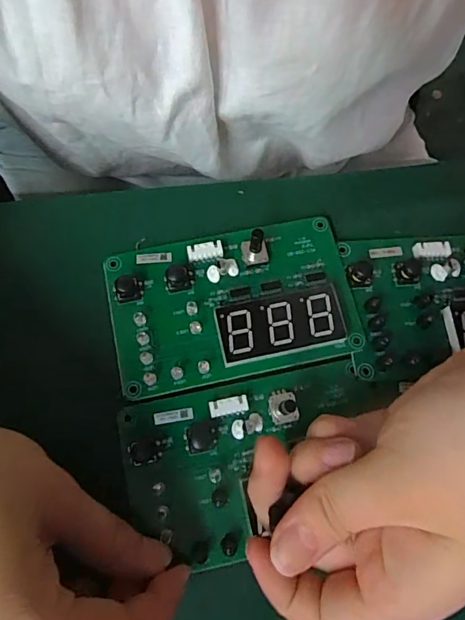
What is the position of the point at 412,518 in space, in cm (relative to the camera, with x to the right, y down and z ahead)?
(5.2, 6.0, 13.5)

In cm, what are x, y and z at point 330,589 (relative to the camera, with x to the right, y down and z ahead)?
(3.4, 9.8, 16.4)

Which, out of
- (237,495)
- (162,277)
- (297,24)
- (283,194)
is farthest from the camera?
(283,194)

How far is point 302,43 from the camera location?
0.197 metres

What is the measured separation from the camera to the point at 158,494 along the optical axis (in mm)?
213

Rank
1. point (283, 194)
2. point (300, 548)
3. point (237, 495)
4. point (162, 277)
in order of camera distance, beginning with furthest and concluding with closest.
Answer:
1. point (283, 194)
2. point (162, 277)
3. point (237, 495)
4. point (300, 548)

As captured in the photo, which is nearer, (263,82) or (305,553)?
(305,553)

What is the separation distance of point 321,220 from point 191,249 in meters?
0.073

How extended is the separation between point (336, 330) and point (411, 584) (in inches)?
4.38

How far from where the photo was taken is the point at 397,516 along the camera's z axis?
137 millimetres

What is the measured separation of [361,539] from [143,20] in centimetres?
22.1

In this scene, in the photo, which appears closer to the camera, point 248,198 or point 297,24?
point 297,24

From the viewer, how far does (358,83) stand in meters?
0.219

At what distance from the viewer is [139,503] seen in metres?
0.211

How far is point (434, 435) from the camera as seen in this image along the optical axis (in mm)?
134

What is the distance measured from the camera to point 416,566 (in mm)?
139

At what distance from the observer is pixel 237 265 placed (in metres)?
0.243

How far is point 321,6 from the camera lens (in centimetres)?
18.6

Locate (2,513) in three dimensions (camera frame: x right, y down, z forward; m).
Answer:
(-0.074, 0.065, 0.151)

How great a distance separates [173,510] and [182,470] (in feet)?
0.058

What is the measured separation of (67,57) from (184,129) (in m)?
0.064

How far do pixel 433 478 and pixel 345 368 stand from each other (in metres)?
0.100

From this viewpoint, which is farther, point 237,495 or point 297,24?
point 237,495
